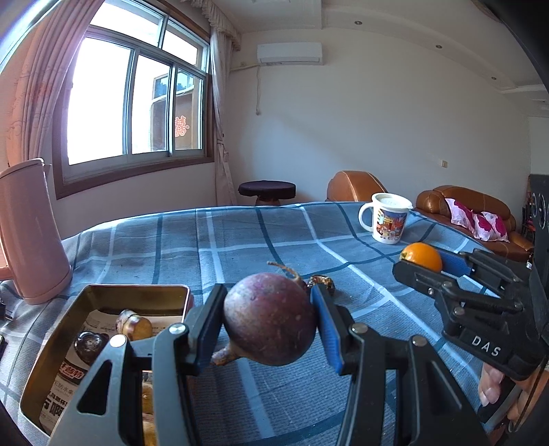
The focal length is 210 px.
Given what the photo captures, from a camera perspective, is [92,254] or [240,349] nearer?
[240,349]

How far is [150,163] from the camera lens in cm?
133.1

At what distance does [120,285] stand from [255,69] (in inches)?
110.77

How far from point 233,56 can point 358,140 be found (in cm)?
194.7

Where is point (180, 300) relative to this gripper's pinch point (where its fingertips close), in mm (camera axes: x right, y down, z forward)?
(-97, 38, 80)

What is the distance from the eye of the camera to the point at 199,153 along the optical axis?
2052 millimetres

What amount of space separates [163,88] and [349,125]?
2.021 meters

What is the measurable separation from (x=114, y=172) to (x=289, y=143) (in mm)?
1931

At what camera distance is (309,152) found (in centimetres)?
232.0

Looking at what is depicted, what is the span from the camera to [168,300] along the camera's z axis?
0.690 ft

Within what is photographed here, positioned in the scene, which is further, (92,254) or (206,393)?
(92,254)

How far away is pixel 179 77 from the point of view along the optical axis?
1491mm

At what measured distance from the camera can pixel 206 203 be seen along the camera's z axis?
222.7 cm

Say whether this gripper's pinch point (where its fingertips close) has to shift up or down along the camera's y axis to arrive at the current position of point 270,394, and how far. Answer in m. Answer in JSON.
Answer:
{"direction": "down", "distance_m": 0.098}

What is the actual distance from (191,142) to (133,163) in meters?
0.956

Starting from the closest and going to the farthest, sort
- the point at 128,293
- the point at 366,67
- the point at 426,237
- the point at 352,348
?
1. the point at 352,348
2. the point at 128,293
3. the point at 426,237
4. the point at 366,67

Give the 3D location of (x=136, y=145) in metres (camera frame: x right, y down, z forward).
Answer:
(-0.988, -0.665, 1.242)

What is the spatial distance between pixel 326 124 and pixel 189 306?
2.513 metres

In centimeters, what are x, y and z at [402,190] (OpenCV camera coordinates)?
(169.2, -55.4, 222.0)

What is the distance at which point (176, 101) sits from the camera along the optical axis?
1.591 meters

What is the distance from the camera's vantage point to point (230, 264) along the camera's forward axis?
0.331m

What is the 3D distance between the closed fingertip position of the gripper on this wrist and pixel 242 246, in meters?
0.253

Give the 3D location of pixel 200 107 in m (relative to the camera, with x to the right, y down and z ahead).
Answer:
(-0.746, -1.401, 1.917)

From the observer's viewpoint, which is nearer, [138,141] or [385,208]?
[385,208]

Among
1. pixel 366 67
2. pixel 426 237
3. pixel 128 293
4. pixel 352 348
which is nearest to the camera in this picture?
pixel 352 348

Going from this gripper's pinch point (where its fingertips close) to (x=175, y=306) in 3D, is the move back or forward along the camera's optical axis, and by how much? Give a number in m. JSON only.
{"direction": "forward", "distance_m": 0.084}

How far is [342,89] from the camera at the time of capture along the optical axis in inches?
76.41
